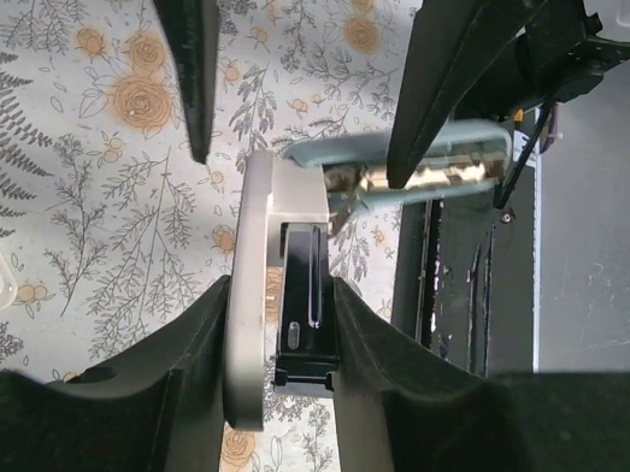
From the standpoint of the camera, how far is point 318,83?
409mm

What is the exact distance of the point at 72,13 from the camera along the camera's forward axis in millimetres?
325

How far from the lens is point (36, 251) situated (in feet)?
0.949

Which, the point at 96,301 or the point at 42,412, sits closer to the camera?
the point at 42,412

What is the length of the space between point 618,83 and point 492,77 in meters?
0.282

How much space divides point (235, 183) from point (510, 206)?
0.284 meters

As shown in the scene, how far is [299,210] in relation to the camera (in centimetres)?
14.4

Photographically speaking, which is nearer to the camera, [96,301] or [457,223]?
[96,301]

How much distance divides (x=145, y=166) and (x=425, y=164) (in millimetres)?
222

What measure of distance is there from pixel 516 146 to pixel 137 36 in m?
0.383

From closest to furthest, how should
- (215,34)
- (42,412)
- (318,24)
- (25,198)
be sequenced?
(42,412), (215,34), (25,198), (318,24)

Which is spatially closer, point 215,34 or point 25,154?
point 215,34

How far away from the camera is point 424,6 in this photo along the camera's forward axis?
15.9 centimetres

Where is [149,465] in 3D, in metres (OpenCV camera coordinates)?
(-0.022, 0.030, 0.061)

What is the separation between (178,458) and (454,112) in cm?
45.5

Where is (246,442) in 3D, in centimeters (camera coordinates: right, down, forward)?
(-4.8, 14.5, 32.8)

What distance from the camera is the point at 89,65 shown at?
0.324 m

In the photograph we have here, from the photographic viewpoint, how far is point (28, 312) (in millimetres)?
282

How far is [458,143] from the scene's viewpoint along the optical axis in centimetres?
18.7

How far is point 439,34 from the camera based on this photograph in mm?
143

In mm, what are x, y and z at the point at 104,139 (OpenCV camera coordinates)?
(-148, -68, 320)

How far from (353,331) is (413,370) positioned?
0.074ft

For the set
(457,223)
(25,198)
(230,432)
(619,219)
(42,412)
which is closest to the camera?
(42,412)
